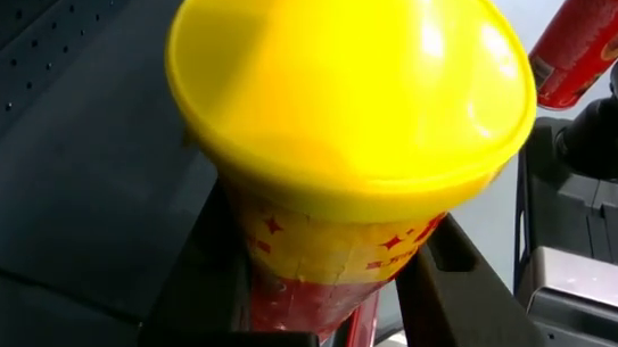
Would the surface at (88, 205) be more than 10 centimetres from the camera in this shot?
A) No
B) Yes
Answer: B) Yes
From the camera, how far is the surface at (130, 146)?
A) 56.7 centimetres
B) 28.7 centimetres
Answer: B) 28.7 centimetres
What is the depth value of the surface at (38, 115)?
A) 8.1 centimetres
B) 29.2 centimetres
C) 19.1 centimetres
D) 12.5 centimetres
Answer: B) 29.2 centimetres
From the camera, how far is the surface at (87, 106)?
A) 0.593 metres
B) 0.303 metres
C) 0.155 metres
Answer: B) 0.303 metres
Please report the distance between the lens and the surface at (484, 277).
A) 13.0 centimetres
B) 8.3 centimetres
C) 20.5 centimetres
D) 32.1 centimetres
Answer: B) 8.3 centimetres
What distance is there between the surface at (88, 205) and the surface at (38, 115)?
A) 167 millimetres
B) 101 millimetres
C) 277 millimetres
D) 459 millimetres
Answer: B) 101 millimetres
